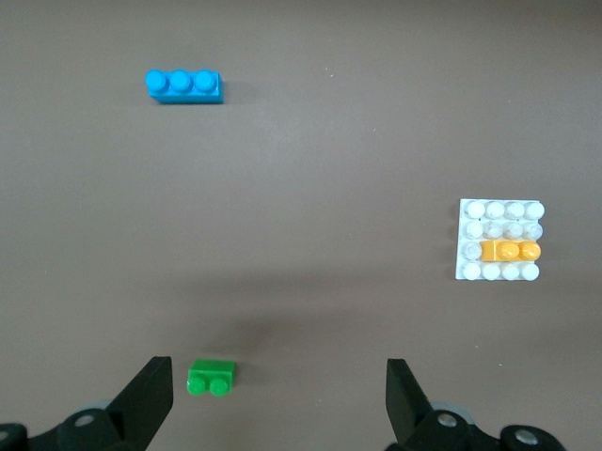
Input: Seen from the reverse side of a transparent slide of this photo, which side of the green brick at (208, 375) is the yellow block at (496, 249) on: left or right?
Output: left
Input: From the camera's angle, does the green brick at (208, 375) head right if it's pushed at the yellow block at (496, 249)?
Output: yes
Input: If you stood in front of the camera looking at it, would the blue brick at (179, 86) be on your left?
Output: no
Input: For a loop over y counting up from 0 in top-left-origin pixel coordinates, which is reached first, the yellow block at (496, 249) or the blue brick at (179, 86)?
Output: the blue brick
Input: Sliding the blue brick at (179, 86) straight sideways out of the frame, which way is the longer trip, right or left?
Output: right
